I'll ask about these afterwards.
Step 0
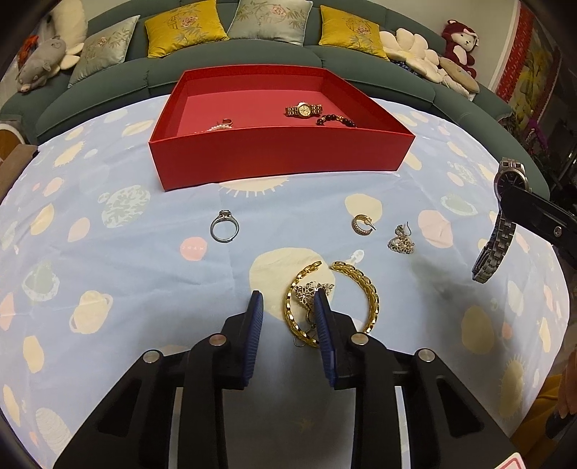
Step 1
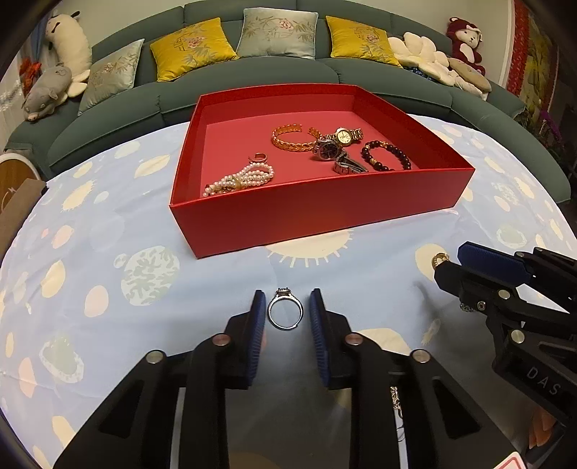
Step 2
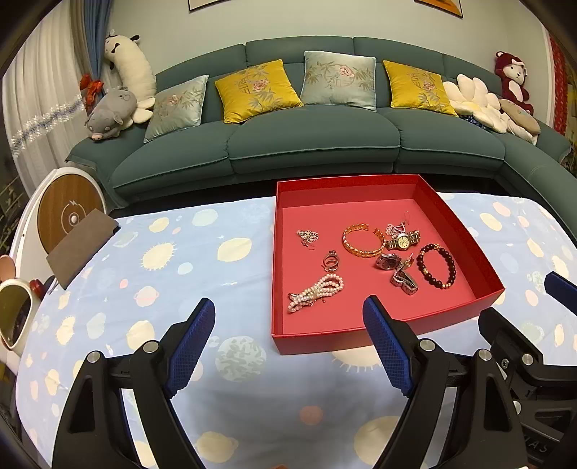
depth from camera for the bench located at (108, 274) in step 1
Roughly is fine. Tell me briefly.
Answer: Roughly 133 millimeters.
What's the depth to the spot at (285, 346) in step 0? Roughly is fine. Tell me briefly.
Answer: 115 millimeters from the camera.
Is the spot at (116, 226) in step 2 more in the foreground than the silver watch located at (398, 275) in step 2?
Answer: no
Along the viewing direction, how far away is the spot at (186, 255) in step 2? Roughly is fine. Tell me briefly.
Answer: Its depth is about 309 millimeters.
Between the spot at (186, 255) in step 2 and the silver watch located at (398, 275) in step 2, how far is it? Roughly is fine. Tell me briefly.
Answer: Looks like 289 millimeters.
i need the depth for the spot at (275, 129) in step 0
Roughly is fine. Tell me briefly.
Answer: That's 147 millimeters.
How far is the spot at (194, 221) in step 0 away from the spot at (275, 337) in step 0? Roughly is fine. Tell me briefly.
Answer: I'd say 99 millimeters.
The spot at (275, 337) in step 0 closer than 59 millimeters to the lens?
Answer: no
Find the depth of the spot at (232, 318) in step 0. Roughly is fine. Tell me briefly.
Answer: Depth: 98 millimeters.
